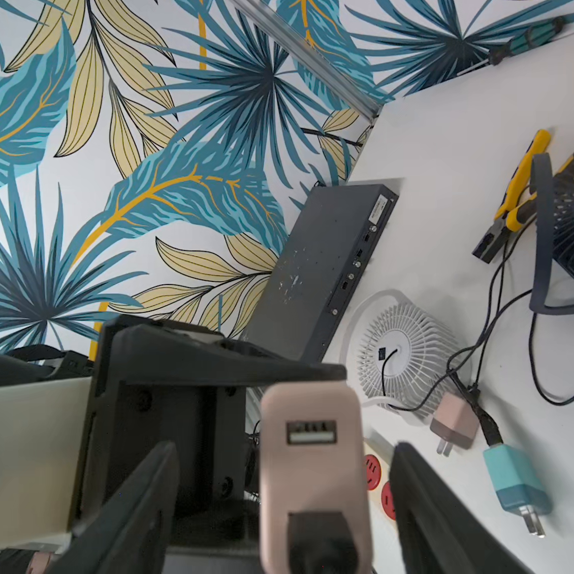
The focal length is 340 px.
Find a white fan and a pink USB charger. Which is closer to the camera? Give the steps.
White fan: at (401, 355), depth ≈ 41.7 cm
Pink USB charger: at (308, 466), depth ≈ 8.1 cm
Depths: 8.1 < 41.7
Closer: pink USB charger
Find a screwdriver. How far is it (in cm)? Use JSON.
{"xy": [530, 40], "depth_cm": 51.0}
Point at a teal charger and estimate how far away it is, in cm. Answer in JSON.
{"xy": [514, 484], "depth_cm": 29.4}
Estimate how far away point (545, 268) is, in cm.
30.0
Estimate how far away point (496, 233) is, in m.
0.428
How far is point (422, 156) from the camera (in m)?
0.638
